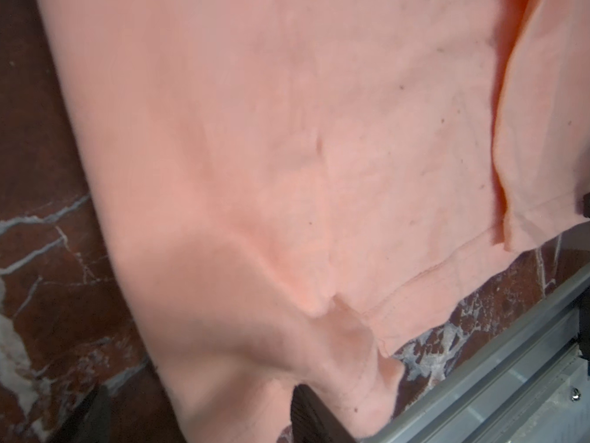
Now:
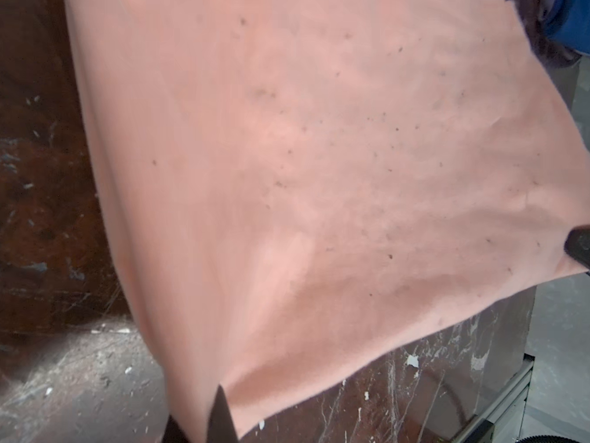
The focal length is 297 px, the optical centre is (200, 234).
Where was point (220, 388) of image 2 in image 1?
moved
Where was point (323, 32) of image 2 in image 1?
out of view
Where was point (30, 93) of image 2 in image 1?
moved
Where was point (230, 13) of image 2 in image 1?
out of view
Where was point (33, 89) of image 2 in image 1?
moved
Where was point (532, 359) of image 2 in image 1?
out of view
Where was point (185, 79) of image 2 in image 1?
out of view
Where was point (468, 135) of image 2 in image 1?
out of view
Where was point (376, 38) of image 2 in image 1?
out of view
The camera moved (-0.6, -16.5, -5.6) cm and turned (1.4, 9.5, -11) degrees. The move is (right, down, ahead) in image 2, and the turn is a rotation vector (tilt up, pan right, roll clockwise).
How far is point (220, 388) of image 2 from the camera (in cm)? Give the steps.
Match in image 1: it moved, so can't triangulate
Depth by eye ≈ 9.1 cm
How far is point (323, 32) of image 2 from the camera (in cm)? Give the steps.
Match in image 1: out of view, so can't triangulate
Depth by eye ≈ 13.0 cm
